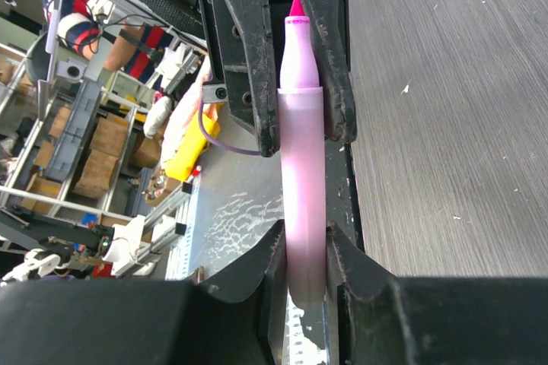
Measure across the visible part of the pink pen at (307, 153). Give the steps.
Actual size ≈ 1.4 cm
Edge pixels: (281, 155), (324, 153)
Size in pixels = √((324 − 281)² + (155 − 153)²) = 43 px
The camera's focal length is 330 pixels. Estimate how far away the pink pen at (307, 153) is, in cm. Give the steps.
Depth = focal length × actual size / size in pixels = 330 × 1.4 / 43 = 10.7 cm
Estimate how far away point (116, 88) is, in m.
4.279
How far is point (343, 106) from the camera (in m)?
0.098
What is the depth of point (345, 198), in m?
0.443
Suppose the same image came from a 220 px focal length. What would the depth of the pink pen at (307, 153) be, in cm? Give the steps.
Depth = focal length × actual size / size in pixels = 220 × 1.4 / 43 = 7.2 cm
